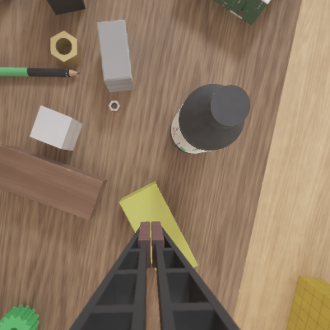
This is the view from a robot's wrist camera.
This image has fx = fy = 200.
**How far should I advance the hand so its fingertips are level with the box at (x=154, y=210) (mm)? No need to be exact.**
94

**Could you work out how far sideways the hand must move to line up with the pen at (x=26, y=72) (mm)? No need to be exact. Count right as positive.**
-158

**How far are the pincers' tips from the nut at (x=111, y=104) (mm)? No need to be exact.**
184

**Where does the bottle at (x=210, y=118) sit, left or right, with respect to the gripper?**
right

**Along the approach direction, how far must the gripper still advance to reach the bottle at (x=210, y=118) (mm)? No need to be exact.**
8

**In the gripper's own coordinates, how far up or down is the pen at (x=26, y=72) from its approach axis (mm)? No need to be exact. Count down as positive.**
-170

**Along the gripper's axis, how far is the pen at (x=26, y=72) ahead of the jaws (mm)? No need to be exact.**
113

